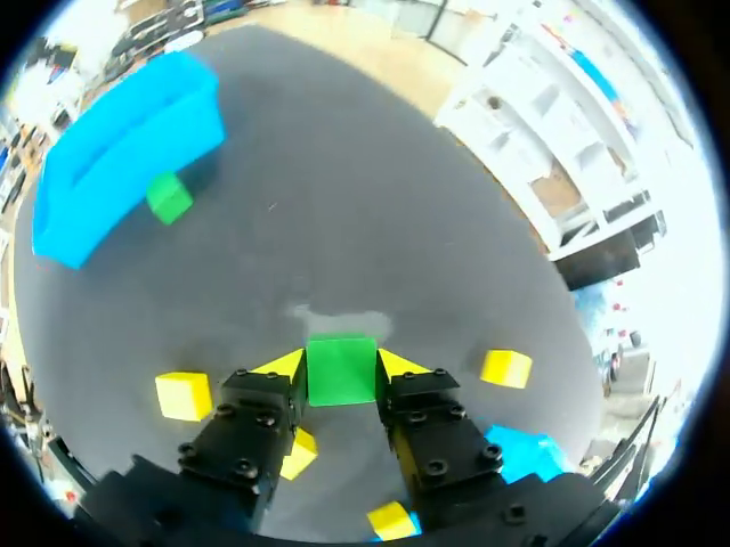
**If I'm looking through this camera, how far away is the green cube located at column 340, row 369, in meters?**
Around 0.100 m.

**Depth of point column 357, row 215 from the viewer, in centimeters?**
Around 19.5 cm.

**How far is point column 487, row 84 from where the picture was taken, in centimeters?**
Around 83.5 cm.

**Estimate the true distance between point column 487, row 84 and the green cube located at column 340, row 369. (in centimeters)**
Around 143.1 cm.

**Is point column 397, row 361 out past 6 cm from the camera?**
Yes.

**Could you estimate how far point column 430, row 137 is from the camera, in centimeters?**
Around 24.0 cm.

